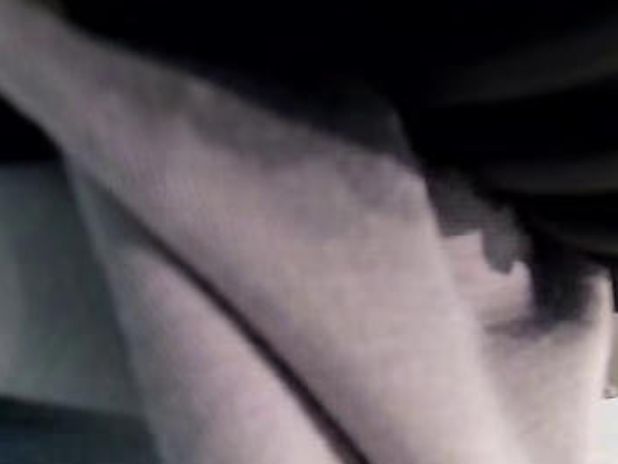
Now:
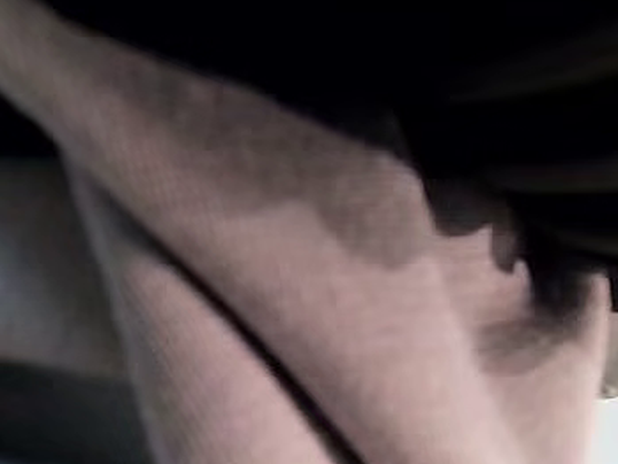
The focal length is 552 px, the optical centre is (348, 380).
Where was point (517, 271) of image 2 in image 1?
moved
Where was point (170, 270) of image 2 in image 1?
moved
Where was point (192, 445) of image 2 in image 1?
moved
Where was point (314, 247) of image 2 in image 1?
moved
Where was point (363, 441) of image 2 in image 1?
moved
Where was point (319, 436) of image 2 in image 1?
moved
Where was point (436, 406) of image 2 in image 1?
moved
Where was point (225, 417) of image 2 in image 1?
moved
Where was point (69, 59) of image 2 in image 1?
moved
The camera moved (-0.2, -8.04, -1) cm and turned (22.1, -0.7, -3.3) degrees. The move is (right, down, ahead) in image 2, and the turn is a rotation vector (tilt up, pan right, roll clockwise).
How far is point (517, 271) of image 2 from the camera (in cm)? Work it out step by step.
In image 1: it moved, so can't triangulate
Depth ~ 7.6 cm
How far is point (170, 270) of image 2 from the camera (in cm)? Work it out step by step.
In image 1: it moved, so can't triangulate
Depth ~ 6.0 cm
